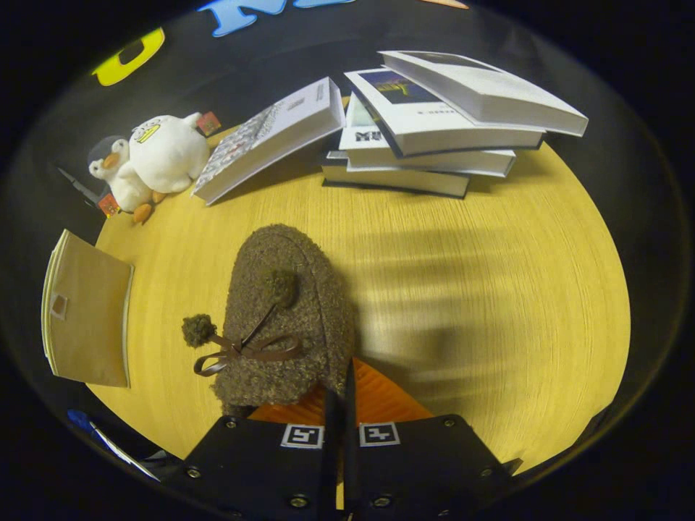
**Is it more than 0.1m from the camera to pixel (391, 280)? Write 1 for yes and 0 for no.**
1

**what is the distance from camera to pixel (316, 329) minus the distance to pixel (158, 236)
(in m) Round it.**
-0.20

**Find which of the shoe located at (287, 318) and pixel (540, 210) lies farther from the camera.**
pixel (540, 210)

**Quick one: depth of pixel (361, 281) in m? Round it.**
0.21

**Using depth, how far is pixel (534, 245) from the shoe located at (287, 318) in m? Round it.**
0.24

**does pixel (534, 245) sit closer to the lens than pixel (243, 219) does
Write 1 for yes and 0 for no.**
1

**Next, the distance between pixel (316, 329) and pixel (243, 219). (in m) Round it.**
0.22

